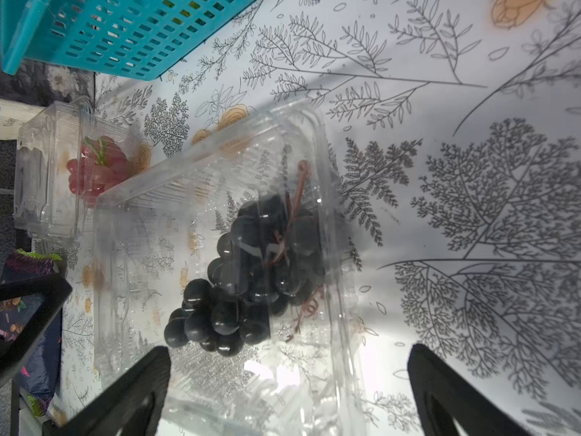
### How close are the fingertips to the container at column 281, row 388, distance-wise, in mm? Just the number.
92

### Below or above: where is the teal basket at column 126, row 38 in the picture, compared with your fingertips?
above

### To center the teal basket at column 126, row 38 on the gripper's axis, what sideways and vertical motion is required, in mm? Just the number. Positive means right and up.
[-131, 122]

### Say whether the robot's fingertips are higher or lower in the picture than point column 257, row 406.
higher

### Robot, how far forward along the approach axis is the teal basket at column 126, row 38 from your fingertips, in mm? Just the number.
175

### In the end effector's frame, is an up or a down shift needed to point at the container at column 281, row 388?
down

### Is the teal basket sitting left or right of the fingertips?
left

